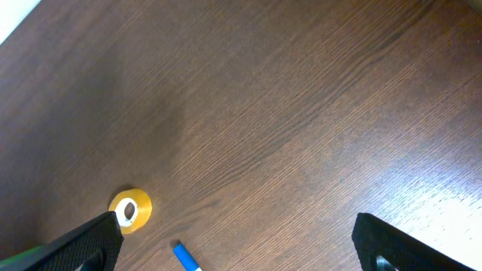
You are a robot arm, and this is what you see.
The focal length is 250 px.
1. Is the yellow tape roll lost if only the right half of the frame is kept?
yes
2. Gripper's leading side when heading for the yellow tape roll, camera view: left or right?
left
